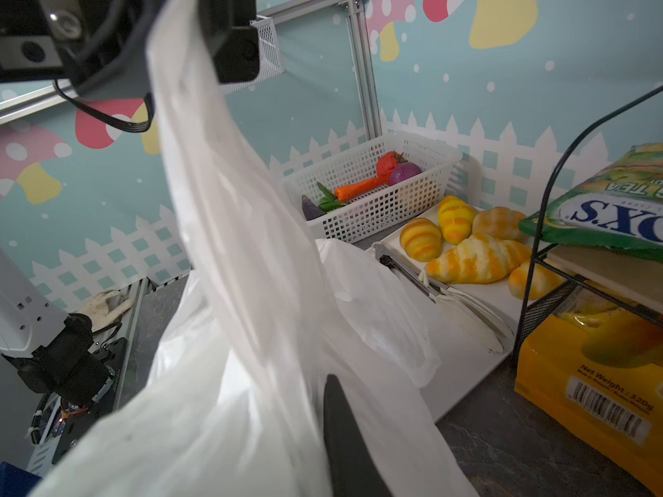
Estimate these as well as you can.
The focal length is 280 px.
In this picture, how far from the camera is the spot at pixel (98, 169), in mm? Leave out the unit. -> 570
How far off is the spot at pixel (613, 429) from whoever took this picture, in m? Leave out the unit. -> 0.235
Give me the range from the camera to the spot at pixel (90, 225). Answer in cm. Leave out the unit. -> 60.9
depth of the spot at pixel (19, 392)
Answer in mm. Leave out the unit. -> 505
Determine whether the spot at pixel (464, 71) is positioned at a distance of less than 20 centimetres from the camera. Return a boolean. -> False
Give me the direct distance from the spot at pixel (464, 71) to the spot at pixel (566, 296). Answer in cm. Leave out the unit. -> 39.0
